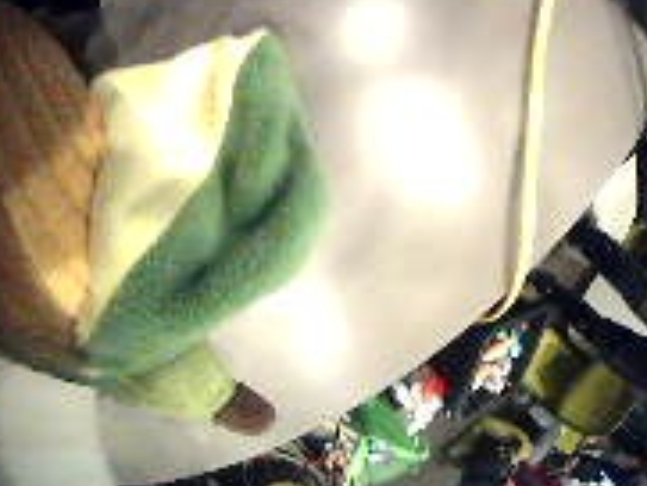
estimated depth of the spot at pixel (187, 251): 8.7 centimeters.
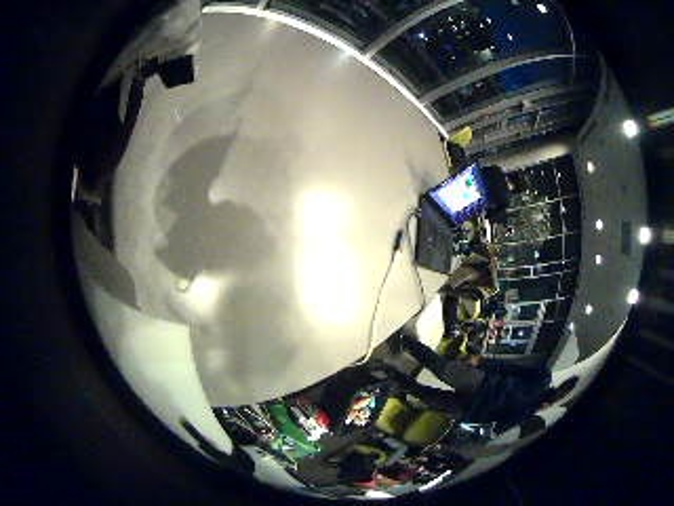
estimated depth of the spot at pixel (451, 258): 69.5 centimeters.
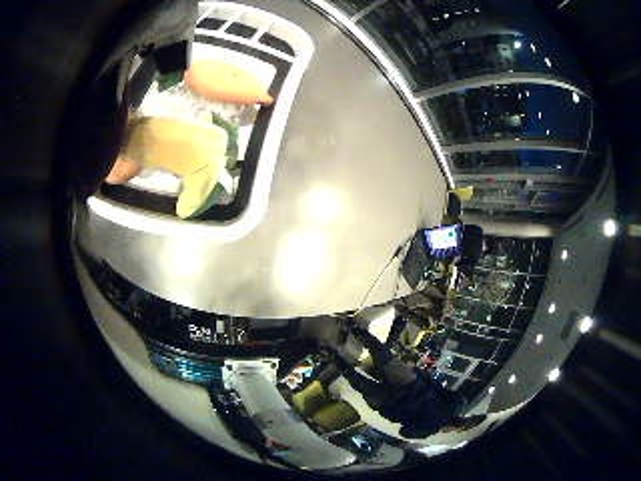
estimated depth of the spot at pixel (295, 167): 32.5 centimeters.
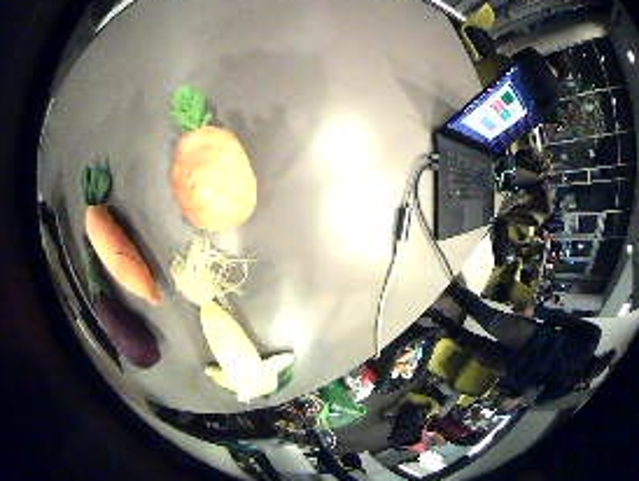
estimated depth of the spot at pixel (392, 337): 36.6 centimeters.
